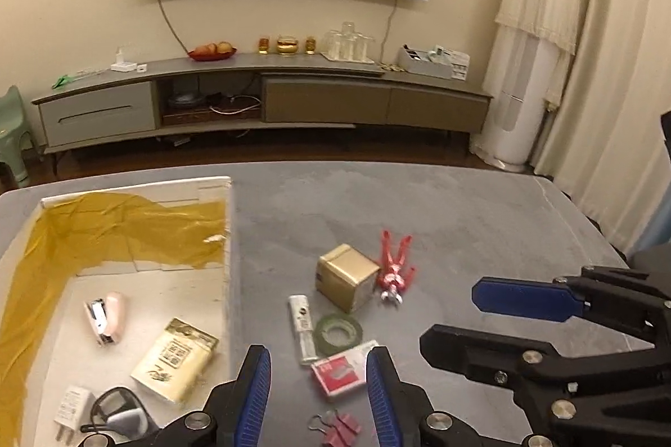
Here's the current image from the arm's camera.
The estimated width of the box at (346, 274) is 6.7 centimetres.
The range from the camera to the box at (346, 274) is 34.6 centimetres.
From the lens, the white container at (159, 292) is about 36.2 centimetres away.
